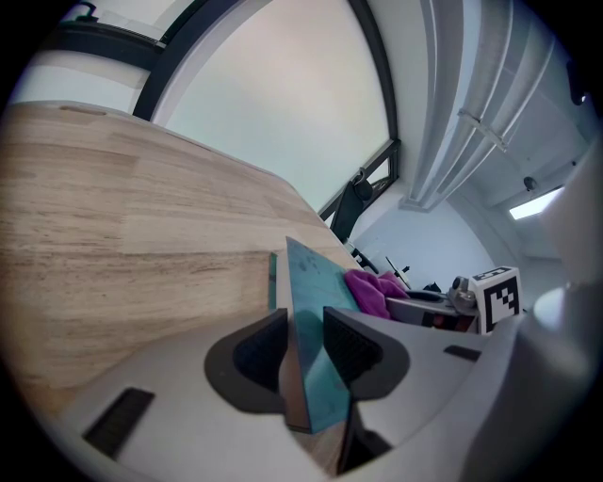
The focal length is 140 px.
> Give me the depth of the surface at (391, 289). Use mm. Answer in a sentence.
From where the picture was taken, the surface at (391, 289) is about 175 millimetres away.
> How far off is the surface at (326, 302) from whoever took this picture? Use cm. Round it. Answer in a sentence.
In this image, the depth of the surface at (326, 302) is roughly 14 centimetres.
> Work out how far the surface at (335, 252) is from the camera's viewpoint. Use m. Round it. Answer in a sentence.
The surface at (335, 252) appears at a camera distance of 0.37 metres.
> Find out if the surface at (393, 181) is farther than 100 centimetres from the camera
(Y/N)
Y
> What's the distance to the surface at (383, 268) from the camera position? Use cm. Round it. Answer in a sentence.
Relative to the camera, the surface at (383, 268) sits at a depth of 270 centimetres.
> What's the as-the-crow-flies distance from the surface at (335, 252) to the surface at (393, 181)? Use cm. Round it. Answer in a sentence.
The distance separating the surface at (335, 252) and the surface at (393, 181) is roughly 236 centimetres.
